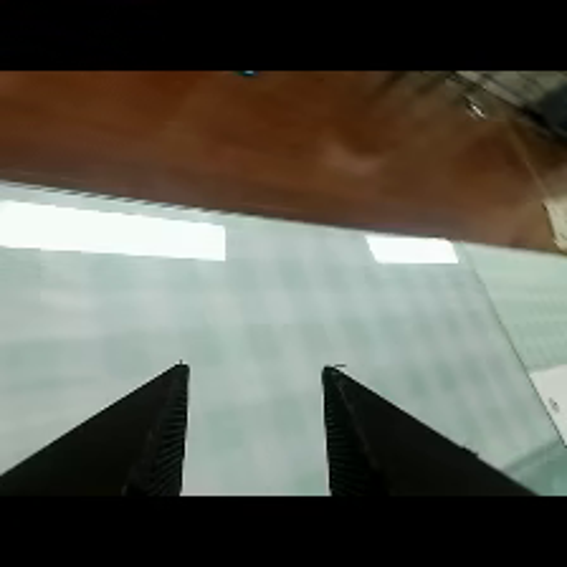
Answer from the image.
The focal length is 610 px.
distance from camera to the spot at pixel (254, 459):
51.5 centimetres
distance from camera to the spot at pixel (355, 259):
77.7 centimetres
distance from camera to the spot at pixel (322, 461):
56.3 centimetres
